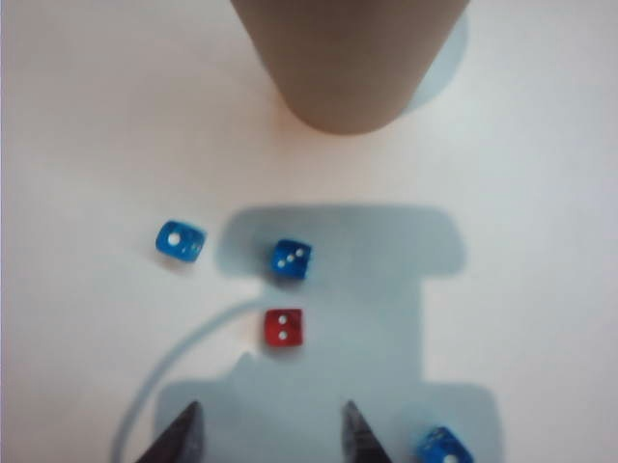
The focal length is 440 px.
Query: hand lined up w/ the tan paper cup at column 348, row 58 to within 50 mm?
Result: Nope
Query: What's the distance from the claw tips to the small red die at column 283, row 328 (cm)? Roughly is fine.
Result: 5 cm
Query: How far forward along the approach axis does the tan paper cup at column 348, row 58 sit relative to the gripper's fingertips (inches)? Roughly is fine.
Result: 2 in
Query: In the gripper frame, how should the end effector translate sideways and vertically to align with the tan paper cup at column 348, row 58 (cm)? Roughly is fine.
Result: Right 2 cm; up 6 cm
